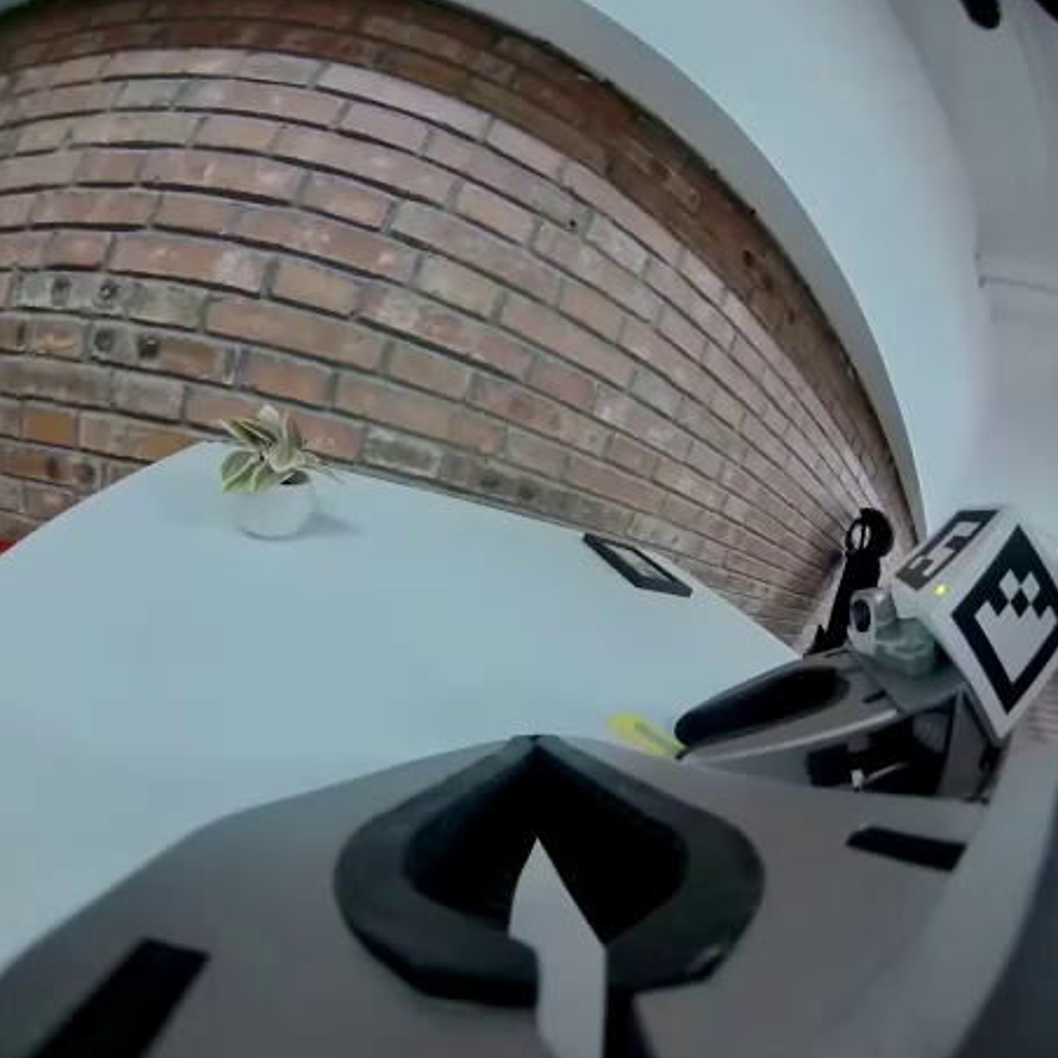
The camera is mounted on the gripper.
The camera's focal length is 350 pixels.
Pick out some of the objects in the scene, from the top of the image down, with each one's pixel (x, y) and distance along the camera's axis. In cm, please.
- potted plant: [268, 471]; 18.7 cm
- black rectangular frame: [616, 555]; 49.6 cm
- yellow object: [630, 729]; 19.2 cm

